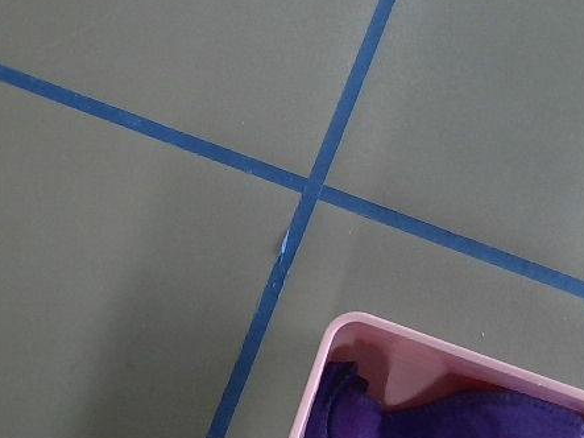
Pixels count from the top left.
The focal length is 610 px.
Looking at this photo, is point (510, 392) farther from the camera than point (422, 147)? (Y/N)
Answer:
N.
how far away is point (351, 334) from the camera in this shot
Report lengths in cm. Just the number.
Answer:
35.3
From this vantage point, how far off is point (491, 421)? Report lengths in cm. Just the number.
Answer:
32.4
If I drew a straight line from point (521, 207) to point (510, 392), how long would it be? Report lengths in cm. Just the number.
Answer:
11.8
